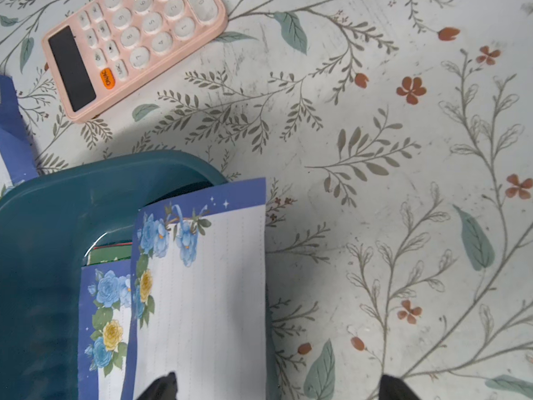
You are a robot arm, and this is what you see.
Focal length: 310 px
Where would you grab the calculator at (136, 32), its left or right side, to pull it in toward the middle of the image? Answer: right
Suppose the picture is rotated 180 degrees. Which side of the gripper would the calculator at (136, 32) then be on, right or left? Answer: right
